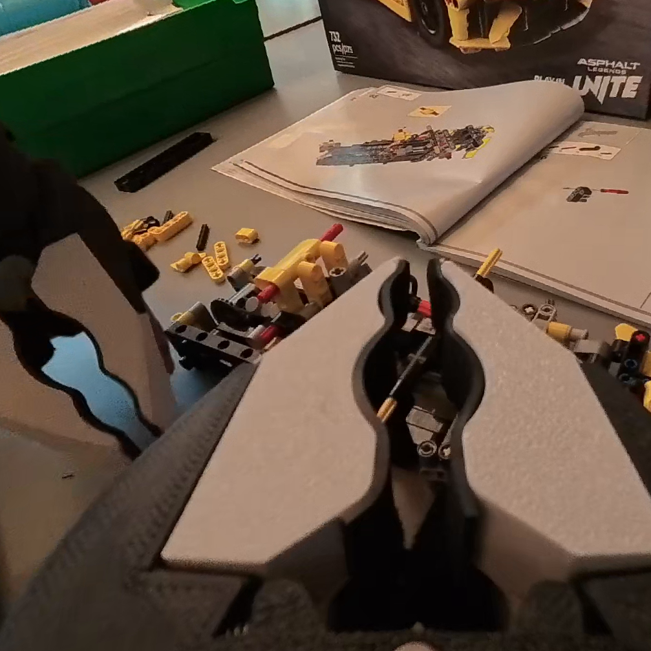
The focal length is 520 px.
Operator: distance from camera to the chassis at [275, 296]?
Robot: about 227 millimeters
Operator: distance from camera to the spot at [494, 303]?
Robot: about 107 millimeters
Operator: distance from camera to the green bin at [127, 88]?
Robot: about 545 millimeters
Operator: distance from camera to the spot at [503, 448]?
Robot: about 75 millimeters
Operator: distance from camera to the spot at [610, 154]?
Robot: about 329 millimeters
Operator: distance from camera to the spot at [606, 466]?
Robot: about 69 millimeters
